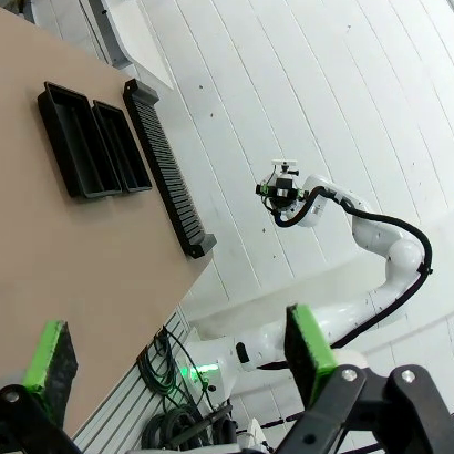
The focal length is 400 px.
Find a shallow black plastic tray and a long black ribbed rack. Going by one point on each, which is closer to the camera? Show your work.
Shallow black plastic tray: at (111, 120), depth ≈ 80.5 cm
Long black ribbed rack: at (141, 97), depth ≈ 103.5 cm
Compare the depths: 80.5 < 103.5
Answer: shallow black plastic tray
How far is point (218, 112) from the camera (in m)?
2.165
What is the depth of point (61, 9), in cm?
234.0
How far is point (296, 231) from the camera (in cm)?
206.4
